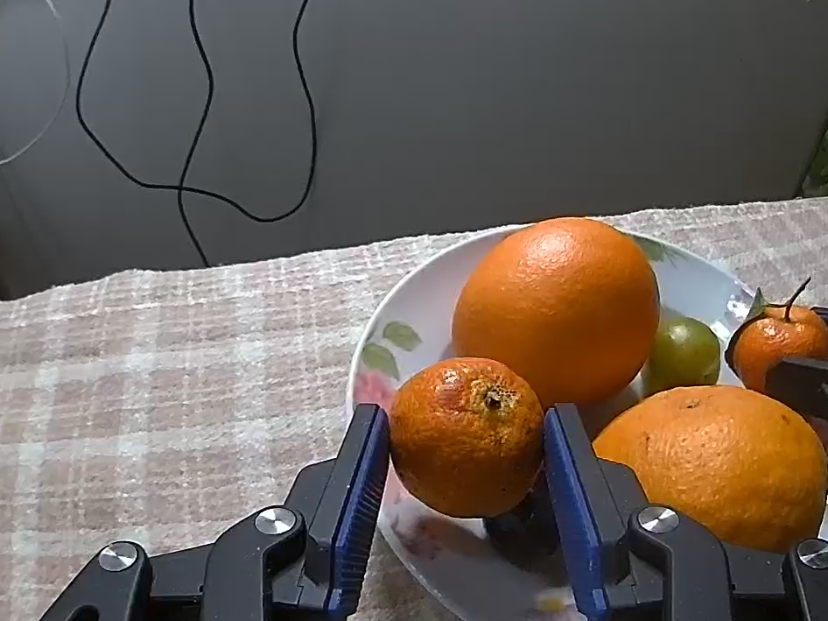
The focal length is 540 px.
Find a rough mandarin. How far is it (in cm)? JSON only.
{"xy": [466, 436], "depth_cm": 11.1}
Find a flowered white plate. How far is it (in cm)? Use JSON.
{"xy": [390, 312], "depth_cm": 18.6}
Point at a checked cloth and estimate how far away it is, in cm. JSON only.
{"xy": [40, 399], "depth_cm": 16.9}
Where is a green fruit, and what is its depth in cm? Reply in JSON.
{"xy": [684, 356], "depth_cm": 18.4}
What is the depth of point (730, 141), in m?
0.694
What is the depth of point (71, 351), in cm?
18.9
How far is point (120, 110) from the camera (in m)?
0.392
